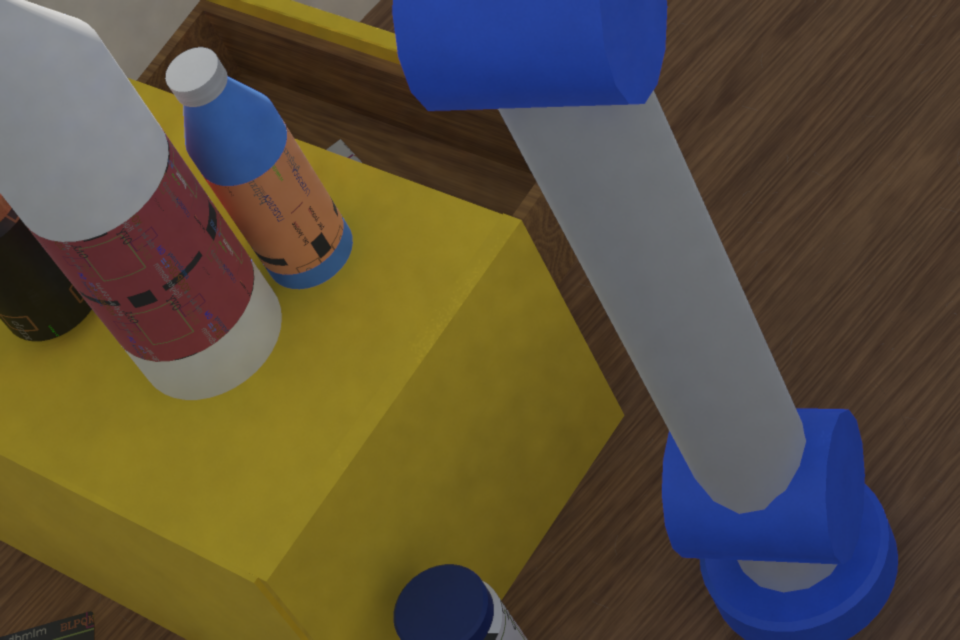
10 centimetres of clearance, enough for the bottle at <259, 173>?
yes
